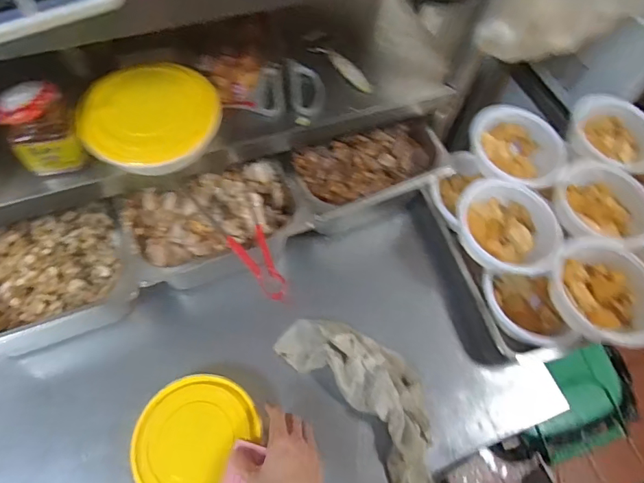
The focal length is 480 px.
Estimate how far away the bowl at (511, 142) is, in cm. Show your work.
Endpoints: (470, 147), (565, 147)
Physical span ≈ 17.8 cm
Apparent span = 565 − 470 = 95 px
Depth = focal length × physical span / apparent span = 480 × 17.8 / 95 = 89.9 cm
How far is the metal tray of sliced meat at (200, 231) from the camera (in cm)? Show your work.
Endpoints: (132, 246), (302, 201)
Physical span ≈ 28.1 cm
Apparent span = √((302 − 132)² + (246 − 201)²) = 176 px
Depth = focal length × physical span / apparent span = 480 × 28.1 / 176 = 76.6 cm
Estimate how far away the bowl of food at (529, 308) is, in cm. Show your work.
Endpoints: (484, 272), (578, 338)
Physical span ≈ 18.9 cm
Apparent span = √((578 − 484)² + (338 − 272)²) = 115 px
Depth = focal length × physical span / apparent span = 480 × 18.9 / 115 = 78.9 cm
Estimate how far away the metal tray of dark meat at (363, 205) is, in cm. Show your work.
Endpoints: (303, 220), (450, 156)
Physical span ≈ 26.8 cm
Apparent span = √((450 − 303)² + (220 − 156)²) = 160 px
Depth = focal length × physical span / apparent span = 480 × 26.8 / 160 = 80.4 cm
